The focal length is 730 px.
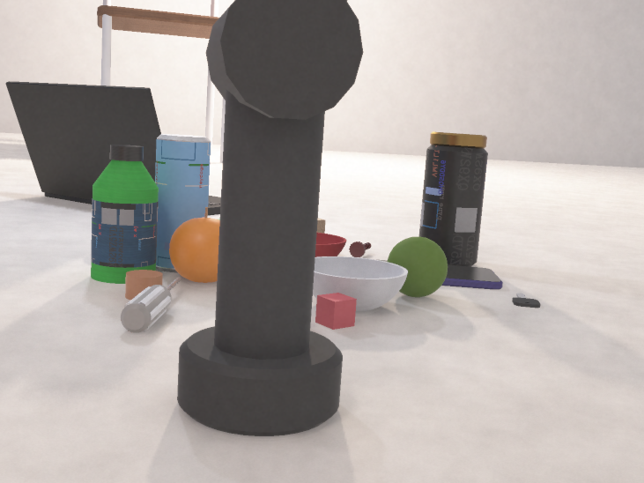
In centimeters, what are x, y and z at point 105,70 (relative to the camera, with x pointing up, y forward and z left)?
(52.7, 222.2, 66.6)

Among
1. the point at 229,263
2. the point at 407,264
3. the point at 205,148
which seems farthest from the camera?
the point at 205,148

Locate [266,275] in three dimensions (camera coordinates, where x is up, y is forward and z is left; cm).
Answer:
(-1.7, 36.6, 2.8)

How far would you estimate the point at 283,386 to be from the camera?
358mm

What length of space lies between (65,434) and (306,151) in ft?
0.593

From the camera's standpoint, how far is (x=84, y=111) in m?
1.071

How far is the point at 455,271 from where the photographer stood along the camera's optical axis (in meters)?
0.782

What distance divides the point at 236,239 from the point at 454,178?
1.620ft

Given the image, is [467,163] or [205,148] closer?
[205,148]

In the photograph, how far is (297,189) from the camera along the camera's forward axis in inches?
14.30

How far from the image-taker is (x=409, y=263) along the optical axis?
657 mm

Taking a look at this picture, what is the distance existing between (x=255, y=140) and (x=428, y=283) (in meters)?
0.341

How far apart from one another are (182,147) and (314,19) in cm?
37.9

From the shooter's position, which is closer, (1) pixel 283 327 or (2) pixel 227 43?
(2) pixel 227 43

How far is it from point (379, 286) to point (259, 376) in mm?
250

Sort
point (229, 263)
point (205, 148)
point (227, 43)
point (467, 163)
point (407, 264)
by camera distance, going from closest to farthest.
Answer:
1. point (227, 43)
2. point (229, 263)
3. point (407, 264)
4. point (205, 148)
5. point (467, 163)

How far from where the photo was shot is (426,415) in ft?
1.331

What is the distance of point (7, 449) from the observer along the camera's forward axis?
0.331 meters

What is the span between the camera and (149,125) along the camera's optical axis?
1012 millimetres

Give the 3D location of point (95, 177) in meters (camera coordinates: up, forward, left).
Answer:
(0.100, 1.130, 0.354)

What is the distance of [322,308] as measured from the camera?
1.862 ft

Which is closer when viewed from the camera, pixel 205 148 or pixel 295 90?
pixel 295 90

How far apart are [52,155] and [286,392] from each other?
36.59 inches
